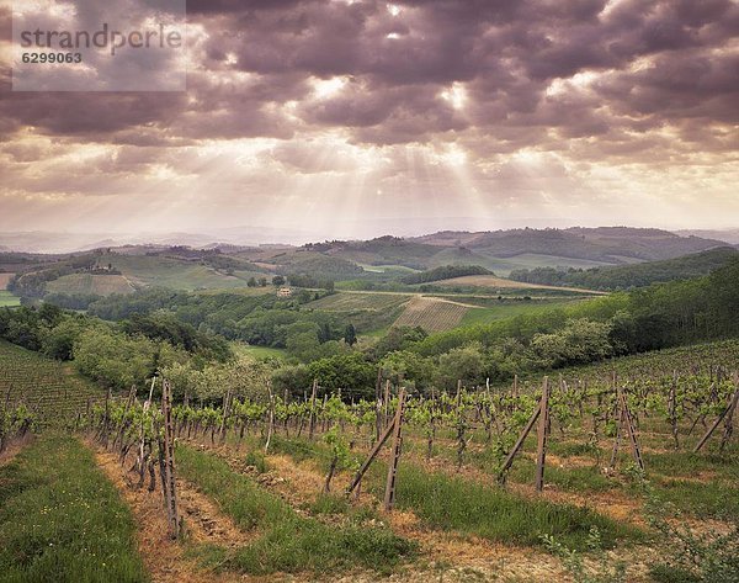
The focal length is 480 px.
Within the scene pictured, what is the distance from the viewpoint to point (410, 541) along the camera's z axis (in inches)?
413

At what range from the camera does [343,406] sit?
23.5 m

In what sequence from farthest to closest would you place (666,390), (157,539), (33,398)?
(33,398)
(666,390)
(157,539)

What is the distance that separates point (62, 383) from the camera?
238ft

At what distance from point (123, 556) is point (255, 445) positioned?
13606mm

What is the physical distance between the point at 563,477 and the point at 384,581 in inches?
319

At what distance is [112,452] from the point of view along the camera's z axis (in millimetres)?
24906

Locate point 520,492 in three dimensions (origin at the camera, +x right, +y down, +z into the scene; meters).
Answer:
(4.21, 5.61, 13.51)

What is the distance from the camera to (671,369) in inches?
1919

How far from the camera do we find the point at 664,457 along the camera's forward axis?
1694 cm

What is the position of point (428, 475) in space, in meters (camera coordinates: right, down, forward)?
(1.83, 5.73, 15.11)

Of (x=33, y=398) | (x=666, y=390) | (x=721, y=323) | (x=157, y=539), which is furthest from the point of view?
(x=721, y=323)

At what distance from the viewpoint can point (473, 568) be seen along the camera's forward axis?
934cm

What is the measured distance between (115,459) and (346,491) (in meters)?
14.8

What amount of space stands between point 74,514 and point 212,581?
15.2ft

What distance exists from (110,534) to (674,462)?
17123mm

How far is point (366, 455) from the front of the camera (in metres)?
19.1

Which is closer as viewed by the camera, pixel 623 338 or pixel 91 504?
pixel 91 504

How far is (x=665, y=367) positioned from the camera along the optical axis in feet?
167

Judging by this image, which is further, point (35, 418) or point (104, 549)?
point (35, 418)

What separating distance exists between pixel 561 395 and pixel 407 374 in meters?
45.0

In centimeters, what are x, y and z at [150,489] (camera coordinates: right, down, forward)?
(-681, 618, 1507)

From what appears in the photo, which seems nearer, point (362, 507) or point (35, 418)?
point (362, 507)
